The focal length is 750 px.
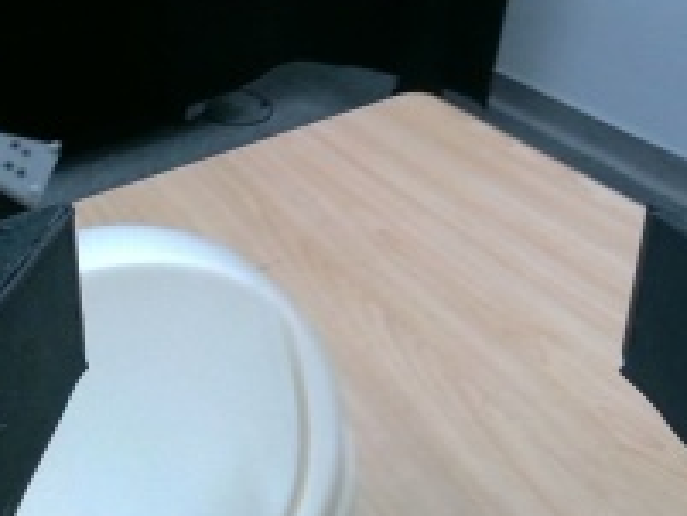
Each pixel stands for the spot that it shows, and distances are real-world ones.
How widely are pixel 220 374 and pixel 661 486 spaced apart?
0.27m

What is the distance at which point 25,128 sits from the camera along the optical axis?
1.38 meters

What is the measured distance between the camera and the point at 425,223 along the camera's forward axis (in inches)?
21.56

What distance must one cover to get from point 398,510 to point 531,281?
0.647 ft

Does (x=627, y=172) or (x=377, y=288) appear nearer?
(x=377, y=288)

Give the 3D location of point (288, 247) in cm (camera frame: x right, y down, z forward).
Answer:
(-3.9, -0.8, 52.1)

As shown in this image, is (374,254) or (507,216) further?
(507,216)

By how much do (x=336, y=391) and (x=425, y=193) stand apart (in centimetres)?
38.2

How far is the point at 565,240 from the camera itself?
537 mm

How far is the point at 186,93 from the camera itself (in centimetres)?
156.4

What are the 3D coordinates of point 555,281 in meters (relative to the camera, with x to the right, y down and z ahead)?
(0.138, 0.015, 0.501)

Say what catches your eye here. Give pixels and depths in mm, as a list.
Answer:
- dome (193,418): 197 mm

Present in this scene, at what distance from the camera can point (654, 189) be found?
5.435 feet

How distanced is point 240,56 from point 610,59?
2.683ft

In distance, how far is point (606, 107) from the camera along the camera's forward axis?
1720 millimetres

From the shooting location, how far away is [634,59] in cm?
161.9

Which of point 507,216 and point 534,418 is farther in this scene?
point 507,216

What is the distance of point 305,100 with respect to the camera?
5.693 feet
